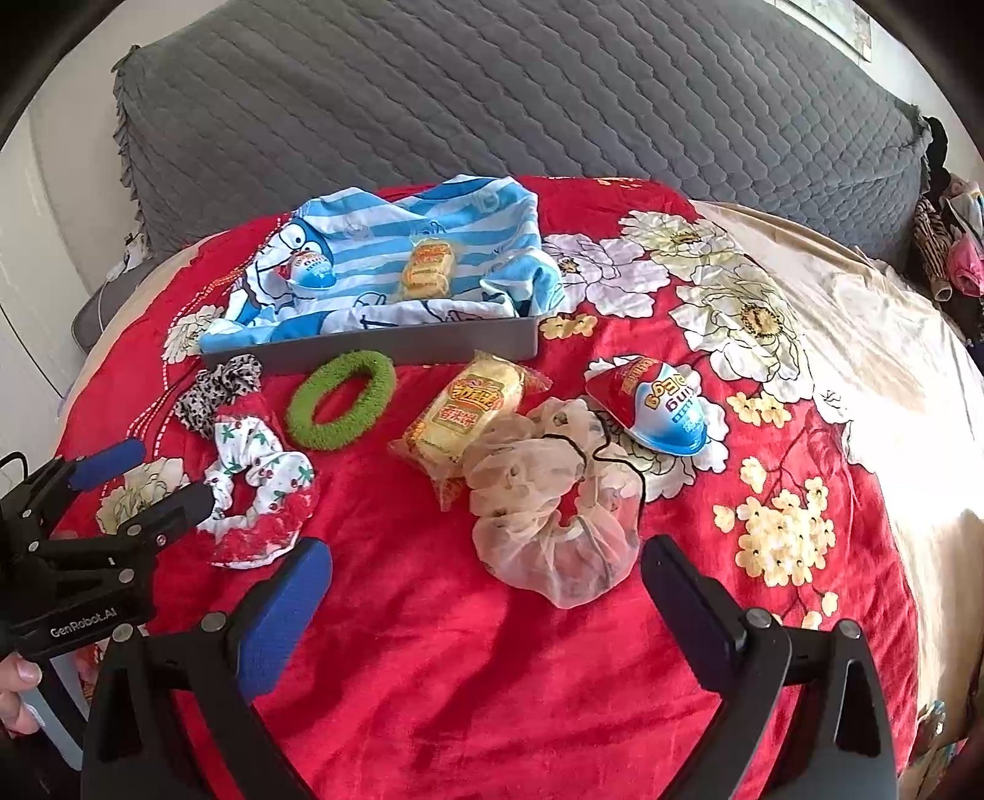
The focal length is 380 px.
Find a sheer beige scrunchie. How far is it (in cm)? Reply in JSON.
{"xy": [554, 497], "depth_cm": 14.9}
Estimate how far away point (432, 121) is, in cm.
46.7
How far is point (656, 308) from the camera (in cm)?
27.4
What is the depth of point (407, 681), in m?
0.147
